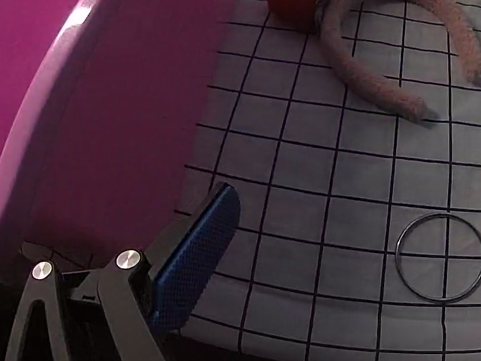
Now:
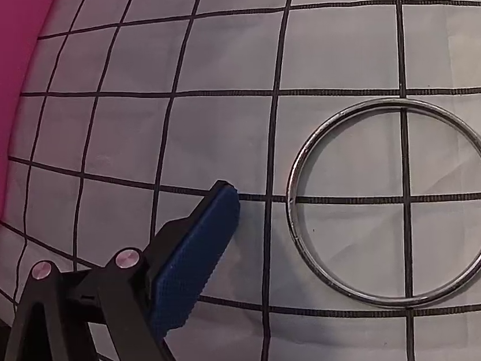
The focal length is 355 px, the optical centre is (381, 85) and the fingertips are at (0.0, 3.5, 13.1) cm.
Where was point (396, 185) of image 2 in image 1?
[442, 250]
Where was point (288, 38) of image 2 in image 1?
[395, 176]
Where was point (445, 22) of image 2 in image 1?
[471, 175]
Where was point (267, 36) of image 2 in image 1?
[383, 171]
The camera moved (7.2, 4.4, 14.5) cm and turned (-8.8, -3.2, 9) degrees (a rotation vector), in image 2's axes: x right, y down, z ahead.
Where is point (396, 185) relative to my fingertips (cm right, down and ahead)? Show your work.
Same point in image 1: (442, 250)
Lens distortion: too large to triangulate
Estimated depth ≈ 11.6 cm
Right of the camera = (x - centre x) · depth / focal length = (396 - 381) · 11.6 / 355 = 0.5 cm
Down from the camera = (y - centre y) · depth / focal length = (185 - 85) · 11.6 / 355 = 3.3 cm
From the fingertips = (right, down, depth) - fingertips = (0.5, 3.3, 11.6) - (0.0, 3.5, 13.1) = (0.5, -0.2, -1.5) cm
Between the fingers? yes
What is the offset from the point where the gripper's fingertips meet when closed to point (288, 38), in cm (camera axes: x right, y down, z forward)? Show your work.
Same point in image 1: (395, 176)
Lens distortion: small
Corrected for the turn = (395, 176) rotated by (8.8, 3.2, -9) degrees = (424, 115)
Parallax in x = 424 - 288 = 136 px
Pixels from centre = 424 - 381 = 43 px
Depth = (focal length · move right - pixels from centre · move ahead) / parallax = (355 · 7.2 - 43 · 14.5) / 136 = (2556 - 623.5) / 136 = 1932.5 / 136 = 14.2 cm
Right of the camera ≈ -3.9 cm
Down from the camera ≈ -2.0 cm
From the fingertips = (right, down, depth) - fingertips = (-3.9, -2.0, 14.2) - (0.0, 3.5, 13.1) = (-3.9, -5.5, 1.1) cm
Between the fingers? no
